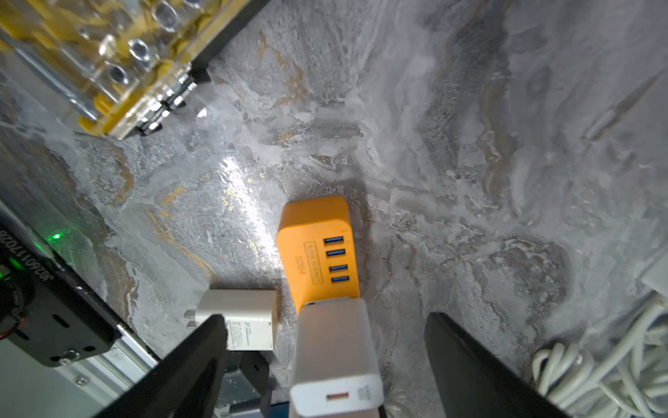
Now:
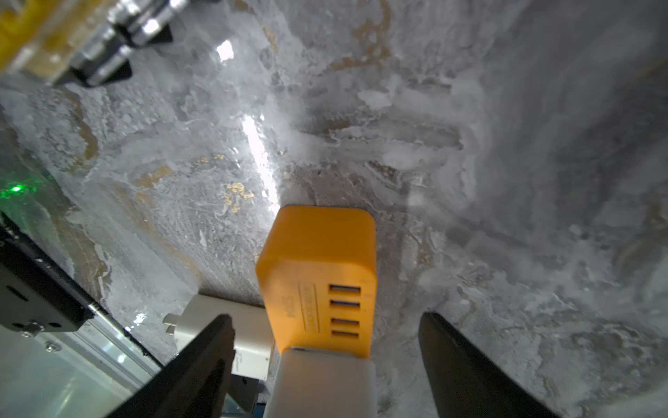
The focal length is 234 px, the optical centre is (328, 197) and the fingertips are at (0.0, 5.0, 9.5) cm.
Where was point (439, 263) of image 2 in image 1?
[377, 218]
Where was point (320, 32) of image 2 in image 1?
[266, 87]
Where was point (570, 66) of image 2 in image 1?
[401, 80]
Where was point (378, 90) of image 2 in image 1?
[305, 111]
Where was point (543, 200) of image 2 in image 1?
[422, 158]
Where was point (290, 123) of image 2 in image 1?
[258, 140]
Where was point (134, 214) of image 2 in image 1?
[158, 228]
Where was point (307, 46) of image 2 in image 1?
[260, 95]
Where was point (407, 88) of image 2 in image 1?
[321, 107]
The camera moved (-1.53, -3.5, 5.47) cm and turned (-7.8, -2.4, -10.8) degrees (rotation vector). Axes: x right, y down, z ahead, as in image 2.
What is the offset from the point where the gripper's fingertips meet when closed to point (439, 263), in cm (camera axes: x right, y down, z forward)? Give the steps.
Same point in image 1: (377, 218)
Lens distortion: small
Without the rotation = (377, 218) rotated by (7.8, 2.4, 10.8) degrees = (385, 196)
Disparity in y = 196 - 263 = -67 px
Pixels from centre = 196 - 197 = -1 px
Depth = (focal length * move down - pixels from centre * move ahead) / disparity = (234 * (-3.5) - (-1) * 5.47) / (-67) = (-819 - (-5.47)) / (-67) = -813.53 / (-67) = 12.1 cm
Right of the camera: about 5.7 cm
Down from the camera: about 3.2 cm
Offset = (right, down, depth) - fingertips = (5.7, 3.2, 12.1) - (0.0, 5.0, 9.5) = (5.7, -1.8, 2.6) cm
Is that point where the fingertips would close? no
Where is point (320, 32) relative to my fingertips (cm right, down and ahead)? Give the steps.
Same point in image 1: (266, 87)
Lens distortion: small, but non-square pixels can throw off triangulation
Depth: about 7.7 cm
Right of the camera: about -0.3 cm
Down from the camera: about -5.1 cm
Offset = (right, down, depth) - fingertips = (-0.3, -5.1, 7.7) - (0.0, 5.0, 9.5) = (-0.3, -10.1, -1.8) cm
Is that point where the fingertips would close? no
